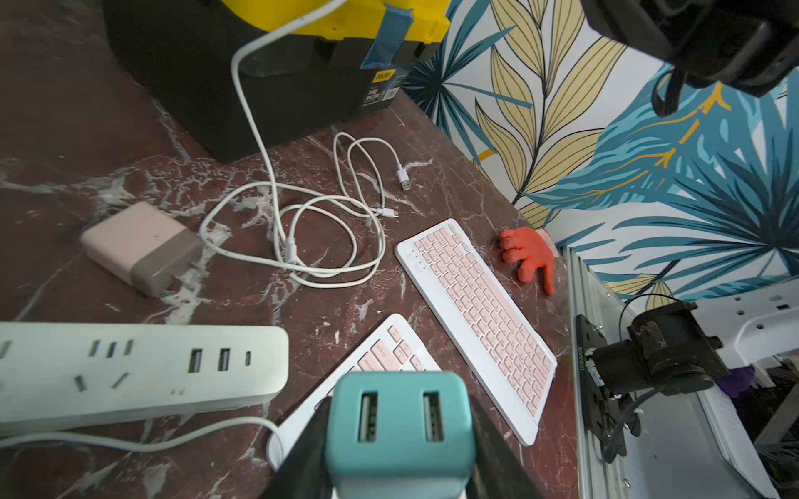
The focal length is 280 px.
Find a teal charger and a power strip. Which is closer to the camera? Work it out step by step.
Teal charger: pixel (400, 449), depth ≈ 7.1 cm
Power strip: pixel (81, 375), depth ≈ 13.2 cm
Depths: 7.1 < 13.2
Answer: teal charger
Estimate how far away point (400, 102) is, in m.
0.56
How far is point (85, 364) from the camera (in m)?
0.14
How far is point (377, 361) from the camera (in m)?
0.24
